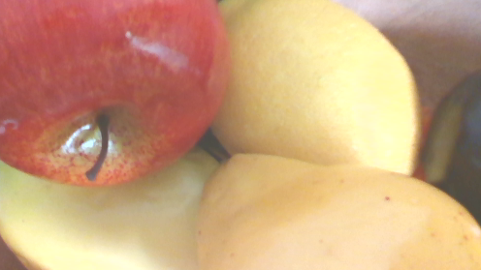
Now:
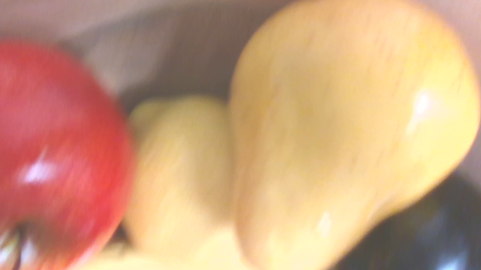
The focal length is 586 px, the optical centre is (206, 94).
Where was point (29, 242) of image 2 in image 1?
[113, 134]
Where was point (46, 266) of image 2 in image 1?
[133, 163]
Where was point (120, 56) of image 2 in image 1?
out of view
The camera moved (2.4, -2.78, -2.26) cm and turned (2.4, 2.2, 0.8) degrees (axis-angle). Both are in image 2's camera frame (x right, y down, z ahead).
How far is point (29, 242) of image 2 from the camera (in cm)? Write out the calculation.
Match in image 1: (113, 134)
Lens distortion: small
Corrected for the turn = (113, 134) rotated by (-2.4, -2.2, -0.8) degrees = (90, 161)
Parallax in y = 161 - 242 = -81 px
Pixels from centre = 161 - 94 = 67 px
Depth = (focal length · move down - pixels from centre · move ahead) / parallax = (586 · (-2.78) - 67 · (-2.26)) / (-81) = (-1629.08 - (-151.42)) / (-81) = -1477.66 / (-81) = 18.2 cm
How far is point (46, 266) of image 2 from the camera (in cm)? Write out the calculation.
Match in image 1: (133, 163)
Lens distortion: small
Corrected for the turn = (133, 163) rotated by (-2.4, -2.2, -0.8) degrees = (111, 190)
Parallax in y = 190 - 266 = -76 px
Pixels from centre = 190 - 94 = 96 px
Depth = (focal length · move down - pixels from centre · move ahead) / parallax = (586 · (-2.78) - 96 · (-2.26)) / (-76) = (-1629.08 - (-216.96)) / (-76) = -1412.12 / (-76) = 18.6 cm
